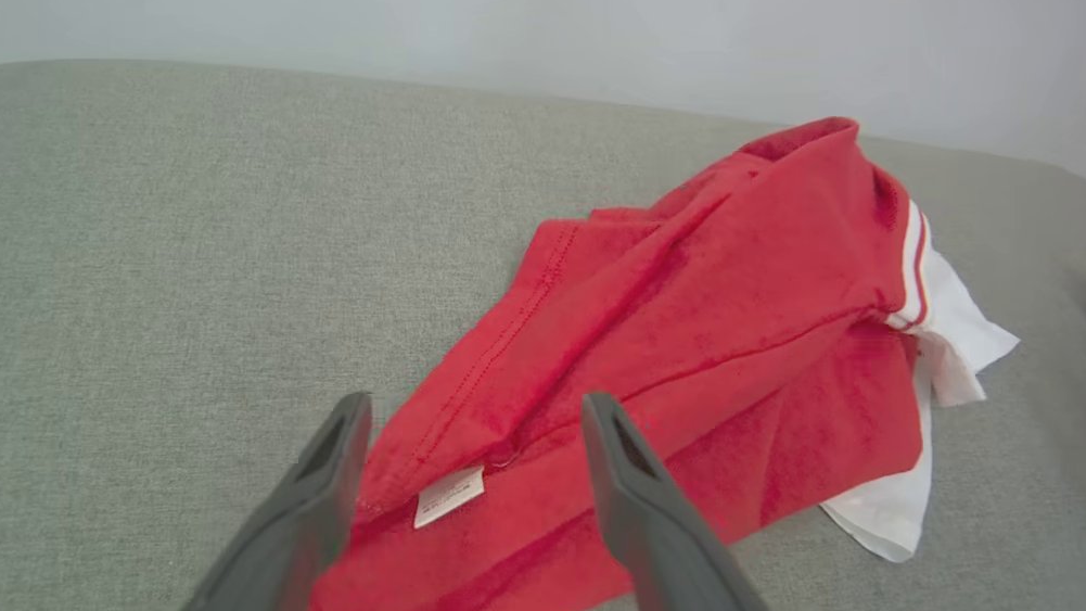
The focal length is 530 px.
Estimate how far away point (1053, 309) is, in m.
0.32
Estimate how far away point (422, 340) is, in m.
0.23
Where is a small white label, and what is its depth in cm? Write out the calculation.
Pixel: (449, 493)
Edges: (416, 512), (482, 475)
Apparent size = √((482 − 416)² + (512 − 475)²) = 76 px
Physical size ≈ 2.5 cm
Depth = focal length × physical size / apparent size = 530 × 2.5 / 76 = 17.4 cm
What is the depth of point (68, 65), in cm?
32.3
